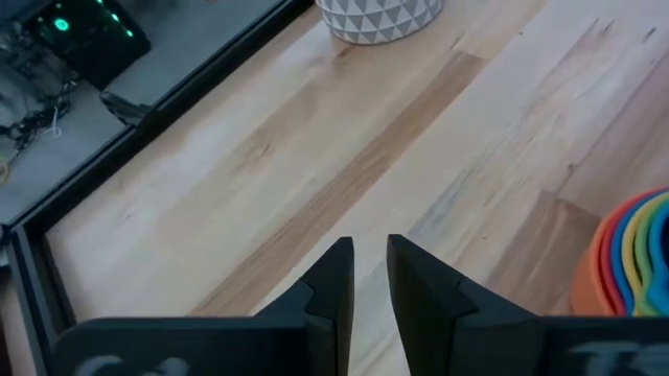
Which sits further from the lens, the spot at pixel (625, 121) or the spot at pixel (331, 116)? Comparing the spot at pixel (625, 121) and the spot at pixel (331, 116), the more distant object is the spot at pixel (331, 116).
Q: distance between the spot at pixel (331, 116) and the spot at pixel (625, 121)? The real-world distance between the spot at pixel (331, 116) and the spot at pixel (625, 121) is approximately 0.210 m.
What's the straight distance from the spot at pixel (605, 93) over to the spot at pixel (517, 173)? The Euclidean distance from the spot at pixel (605, 93) to the spot at pixel (517, 173) measures 0.090 m.
